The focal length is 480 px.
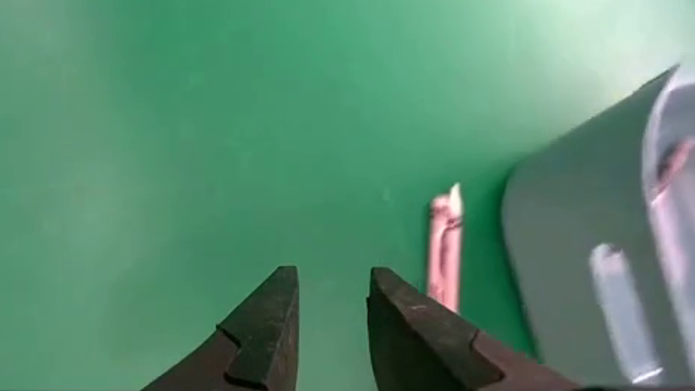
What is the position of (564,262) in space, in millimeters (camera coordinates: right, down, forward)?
(101, 32, 238)

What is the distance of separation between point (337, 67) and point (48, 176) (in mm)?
166

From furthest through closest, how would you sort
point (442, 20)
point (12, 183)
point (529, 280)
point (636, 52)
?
1. point (636, 52)
2. point (442, 20)
3. point (529, 280)
4. point (12, 183)

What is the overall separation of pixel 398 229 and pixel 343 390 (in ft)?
0.306

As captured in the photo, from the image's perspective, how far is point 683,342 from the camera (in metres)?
0.181

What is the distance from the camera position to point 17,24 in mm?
233

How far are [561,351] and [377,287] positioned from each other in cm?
20.6

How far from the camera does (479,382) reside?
6.2cm

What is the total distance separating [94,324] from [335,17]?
0.214m

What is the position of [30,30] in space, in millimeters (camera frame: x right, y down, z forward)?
(-163, -85, 235)

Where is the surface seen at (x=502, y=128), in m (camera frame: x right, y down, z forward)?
(0.093, -0.040, 0.308)

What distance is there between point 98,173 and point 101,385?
0.107m

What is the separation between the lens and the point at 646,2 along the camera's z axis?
0.354 meters

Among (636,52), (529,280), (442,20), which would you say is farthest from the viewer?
(636,52)

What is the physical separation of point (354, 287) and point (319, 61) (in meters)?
0.129

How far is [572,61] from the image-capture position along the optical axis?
12.98 inches

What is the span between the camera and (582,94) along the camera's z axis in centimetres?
32.9

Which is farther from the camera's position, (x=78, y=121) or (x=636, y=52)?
(x=636, y=52)

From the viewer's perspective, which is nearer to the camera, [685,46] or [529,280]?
[529,280]

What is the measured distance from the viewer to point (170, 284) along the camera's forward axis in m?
0.240

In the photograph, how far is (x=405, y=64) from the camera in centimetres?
29.5

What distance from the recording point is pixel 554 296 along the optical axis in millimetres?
255

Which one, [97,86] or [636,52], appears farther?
[636,52]
